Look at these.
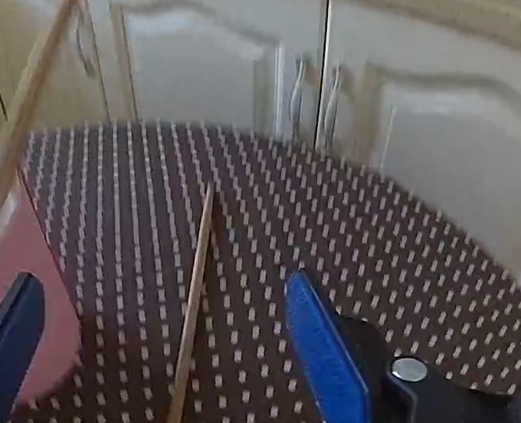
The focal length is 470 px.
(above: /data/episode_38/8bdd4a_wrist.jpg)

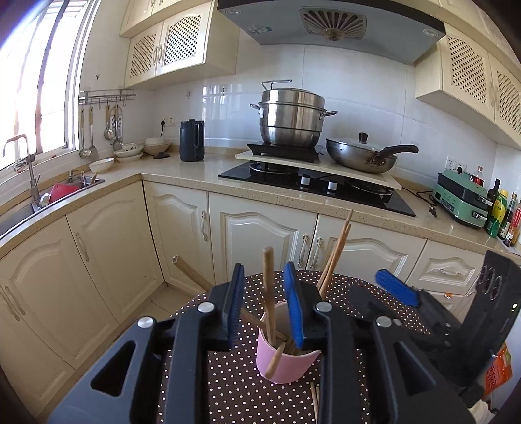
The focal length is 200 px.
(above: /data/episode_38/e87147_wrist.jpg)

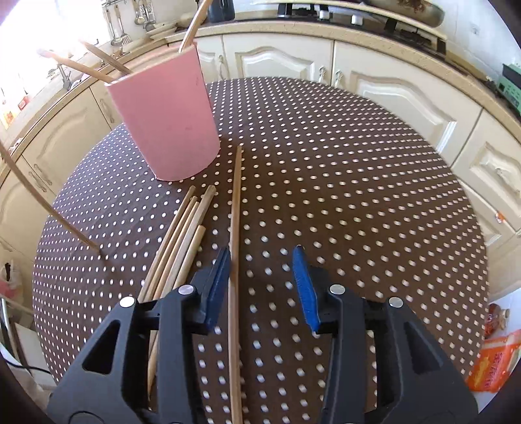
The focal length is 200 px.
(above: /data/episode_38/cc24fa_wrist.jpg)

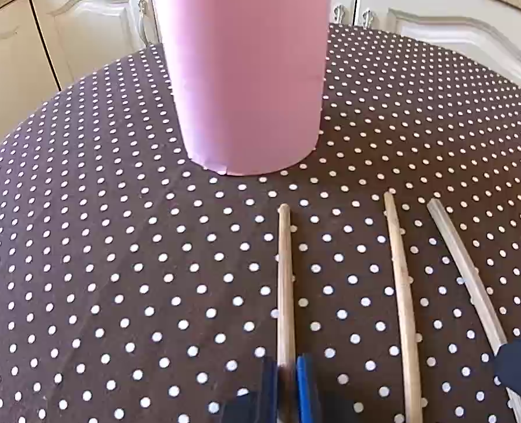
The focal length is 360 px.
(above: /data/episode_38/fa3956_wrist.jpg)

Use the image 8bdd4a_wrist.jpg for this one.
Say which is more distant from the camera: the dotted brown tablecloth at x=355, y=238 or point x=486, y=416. the dotted brown tablecloth at x=355, y=238
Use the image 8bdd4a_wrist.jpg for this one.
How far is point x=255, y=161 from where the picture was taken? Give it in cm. ~35.1 centimeters
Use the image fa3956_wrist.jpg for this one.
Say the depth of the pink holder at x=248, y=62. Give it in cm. ~13.6 centimeters
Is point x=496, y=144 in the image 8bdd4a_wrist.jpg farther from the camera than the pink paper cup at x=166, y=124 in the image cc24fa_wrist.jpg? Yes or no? yes
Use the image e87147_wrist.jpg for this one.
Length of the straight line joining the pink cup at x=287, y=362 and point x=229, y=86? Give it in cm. ~136.0 centimeters
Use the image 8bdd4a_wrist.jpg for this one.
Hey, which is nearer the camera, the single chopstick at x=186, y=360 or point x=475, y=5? the single chopstick at x=186, y=360
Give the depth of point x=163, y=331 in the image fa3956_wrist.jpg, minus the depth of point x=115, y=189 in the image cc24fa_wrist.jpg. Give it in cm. -4.9 centimeters
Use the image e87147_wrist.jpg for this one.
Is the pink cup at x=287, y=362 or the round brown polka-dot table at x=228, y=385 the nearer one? the pink cup
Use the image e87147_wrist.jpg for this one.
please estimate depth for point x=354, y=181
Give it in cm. ~78.9 centimeters
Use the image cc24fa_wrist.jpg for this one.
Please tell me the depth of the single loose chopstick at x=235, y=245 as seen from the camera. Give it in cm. ~13.7 centimeters
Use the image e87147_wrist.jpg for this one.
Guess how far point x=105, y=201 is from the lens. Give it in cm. ~65.6 centimeters
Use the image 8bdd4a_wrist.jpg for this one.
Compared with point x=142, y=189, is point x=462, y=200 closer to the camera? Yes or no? no
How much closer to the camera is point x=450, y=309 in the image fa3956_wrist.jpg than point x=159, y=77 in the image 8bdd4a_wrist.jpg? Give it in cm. 57.2 centimeters
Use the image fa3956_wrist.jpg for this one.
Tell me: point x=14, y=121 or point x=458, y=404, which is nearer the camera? point x=458, y=404
